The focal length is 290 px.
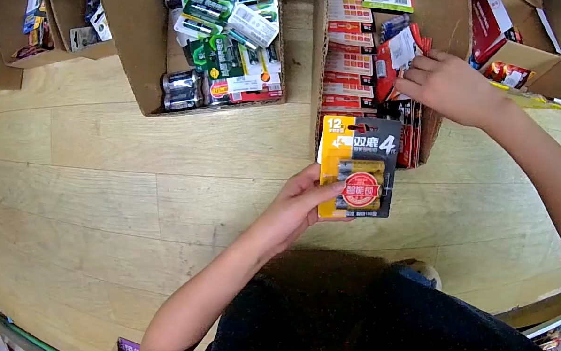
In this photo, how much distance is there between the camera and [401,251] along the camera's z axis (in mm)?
495

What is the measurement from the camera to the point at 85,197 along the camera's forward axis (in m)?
0.508

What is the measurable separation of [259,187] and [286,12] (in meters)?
0.296

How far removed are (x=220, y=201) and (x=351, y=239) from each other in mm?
235

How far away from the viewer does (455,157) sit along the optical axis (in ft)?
1.488

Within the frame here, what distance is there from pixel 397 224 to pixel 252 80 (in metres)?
0.346

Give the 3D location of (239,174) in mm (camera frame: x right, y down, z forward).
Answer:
(-68, -1, 477)

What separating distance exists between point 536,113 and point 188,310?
74.1 centimetres

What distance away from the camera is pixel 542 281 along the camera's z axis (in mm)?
503

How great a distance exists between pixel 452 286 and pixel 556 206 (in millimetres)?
405

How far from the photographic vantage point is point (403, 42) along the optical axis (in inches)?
13.52

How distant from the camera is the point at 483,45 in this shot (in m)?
0.344

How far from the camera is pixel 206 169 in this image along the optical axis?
1.569 ft

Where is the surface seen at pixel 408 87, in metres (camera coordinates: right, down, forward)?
(0.135, -0.094, 0.277)

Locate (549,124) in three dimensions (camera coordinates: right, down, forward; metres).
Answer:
(0.623, -0.112, 0.448)

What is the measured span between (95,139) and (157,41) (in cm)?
23.7

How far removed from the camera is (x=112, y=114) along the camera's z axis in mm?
475

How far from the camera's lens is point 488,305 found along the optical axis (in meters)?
0.522
